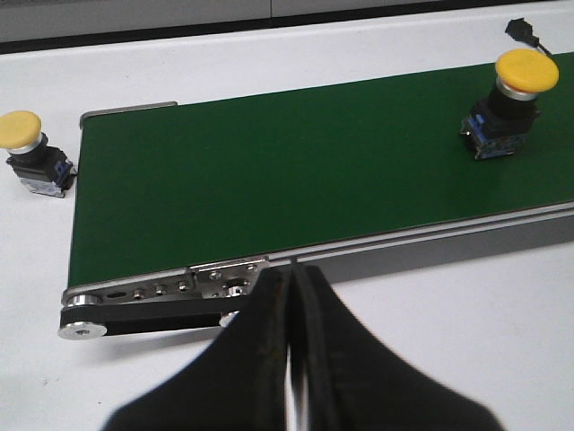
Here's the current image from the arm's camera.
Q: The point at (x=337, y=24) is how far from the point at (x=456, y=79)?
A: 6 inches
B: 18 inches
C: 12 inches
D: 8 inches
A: D
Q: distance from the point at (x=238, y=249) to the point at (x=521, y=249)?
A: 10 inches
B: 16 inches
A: A
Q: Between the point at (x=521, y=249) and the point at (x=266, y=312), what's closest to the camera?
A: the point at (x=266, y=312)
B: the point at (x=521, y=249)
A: A
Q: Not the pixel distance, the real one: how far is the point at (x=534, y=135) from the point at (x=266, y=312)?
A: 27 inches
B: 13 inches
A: B
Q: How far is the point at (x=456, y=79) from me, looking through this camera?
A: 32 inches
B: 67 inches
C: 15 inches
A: C
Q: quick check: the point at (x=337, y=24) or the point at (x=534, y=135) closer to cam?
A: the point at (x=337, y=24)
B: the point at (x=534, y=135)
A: B
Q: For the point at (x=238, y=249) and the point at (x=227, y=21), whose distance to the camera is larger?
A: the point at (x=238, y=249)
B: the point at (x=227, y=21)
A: B
